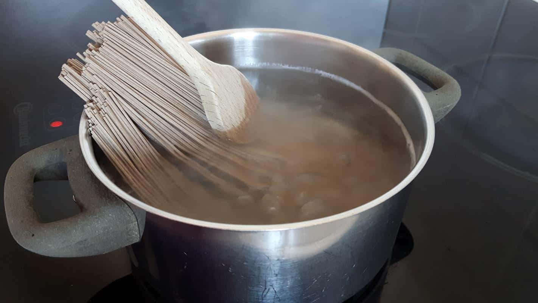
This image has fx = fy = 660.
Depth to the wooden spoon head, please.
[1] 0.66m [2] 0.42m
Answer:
2
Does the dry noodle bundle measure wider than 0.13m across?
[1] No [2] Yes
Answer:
1
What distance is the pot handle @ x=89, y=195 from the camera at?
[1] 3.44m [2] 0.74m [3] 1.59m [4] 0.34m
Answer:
4
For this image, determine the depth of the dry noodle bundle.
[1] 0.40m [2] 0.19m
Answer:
1
